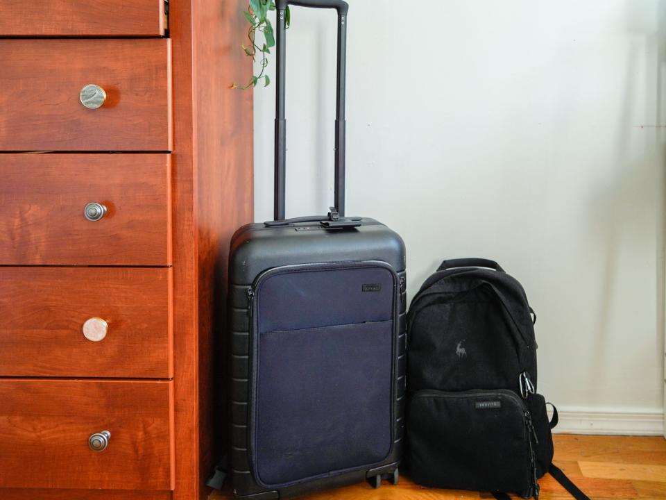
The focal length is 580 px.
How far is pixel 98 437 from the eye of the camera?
38.2 inches

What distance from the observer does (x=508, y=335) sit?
3.92 feet

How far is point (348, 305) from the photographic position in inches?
41.2

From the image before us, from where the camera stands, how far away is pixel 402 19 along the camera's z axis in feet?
4.42

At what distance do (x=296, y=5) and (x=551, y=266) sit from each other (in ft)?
2.76

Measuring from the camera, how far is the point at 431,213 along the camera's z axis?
4.60 feet

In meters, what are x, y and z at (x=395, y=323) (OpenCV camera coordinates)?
(0.12, 0.14, 1.09)

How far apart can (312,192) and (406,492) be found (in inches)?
27.7

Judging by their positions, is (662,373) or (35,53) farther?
(662,373)

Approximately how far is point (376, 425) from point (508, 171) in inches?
26.9

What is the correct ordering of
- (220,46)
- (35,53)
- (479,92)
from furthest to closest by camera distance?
(479,92) > (220,46) > (35,53)

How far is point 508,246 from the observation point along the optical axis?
1.40 meters

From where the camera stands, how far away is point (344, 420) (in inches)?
42.3

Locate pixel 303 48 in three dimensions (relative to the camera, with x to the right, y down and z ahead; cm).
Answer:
(-7, -47, 136)

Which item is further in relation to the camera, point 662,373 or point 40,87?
point 662,373

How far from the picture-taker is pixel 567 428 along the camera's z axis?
142 cm

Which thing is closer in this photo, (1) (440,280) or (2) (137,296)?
(2) (137,296)

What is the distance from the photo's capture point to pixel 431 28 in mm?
1351

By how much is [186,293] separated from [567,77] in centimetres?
100

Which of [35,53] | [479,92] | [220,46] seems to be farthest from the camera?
[479,92]

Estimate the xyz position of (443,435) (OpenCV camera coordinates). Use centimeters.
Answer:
(22, 37, 115)

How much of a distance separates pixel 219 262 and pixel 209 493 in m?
0.46

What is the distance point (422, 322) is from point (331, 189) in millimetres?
406
